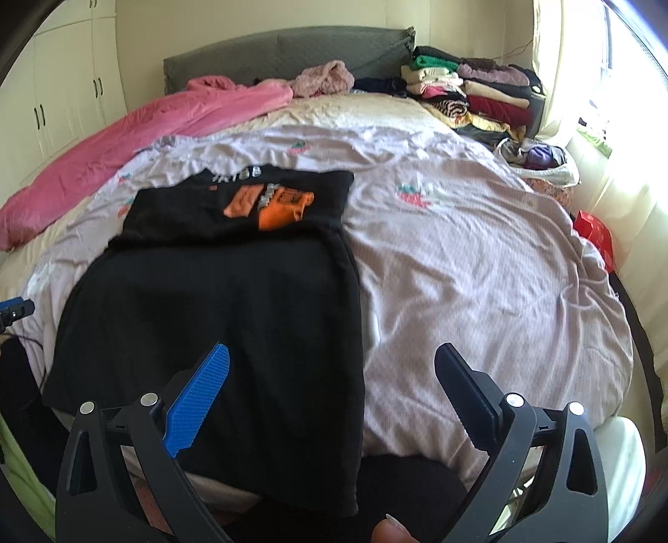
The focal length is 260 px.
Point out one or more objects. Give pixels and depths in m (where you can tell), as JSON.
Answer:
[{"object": "lilac bedspread", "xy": [480, 267], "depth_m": 0.271}, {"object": "grey headboard", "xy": [292, 50]}, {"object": "red bag", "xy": [593, 230]}, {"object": "black garment", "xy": [217, 318], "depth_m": 0.219}, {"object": "pink duvet", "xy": [138, 138], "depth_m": 0.673}]

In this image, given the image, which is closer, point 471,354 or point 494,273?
point 471,354

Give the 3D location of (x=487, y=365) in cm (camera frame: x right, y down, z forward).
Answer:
(13.4, 7.9, 18.2)

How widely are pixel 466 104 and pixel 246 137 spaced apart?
143.6cm

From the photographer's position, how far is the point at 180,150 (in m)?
0.62

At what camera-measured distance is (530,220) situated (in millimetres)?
327

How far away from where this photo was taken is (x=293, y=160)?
0.48m

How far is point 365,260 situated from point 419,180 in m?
0.24

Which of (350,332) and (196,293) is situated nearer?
(350,332)

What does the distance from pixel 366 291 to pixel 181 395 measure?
0.19 meters

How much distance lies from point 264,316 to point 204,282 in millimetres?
83

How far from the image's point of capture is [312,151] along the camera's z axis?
1.656 feet

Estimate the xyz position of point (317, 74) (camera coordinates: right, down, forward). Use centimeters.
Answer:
(-10.2, -135.4, 135.9)

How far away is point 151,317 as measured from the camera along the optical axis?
8.62 inches

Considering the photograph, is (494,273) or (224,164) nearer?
(494,273)

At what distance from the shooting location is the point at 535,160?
38.66 inches

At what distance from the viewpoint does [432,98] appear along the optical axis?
1.28 metres

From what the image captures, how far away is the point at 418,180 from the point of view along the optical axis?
1.342ft
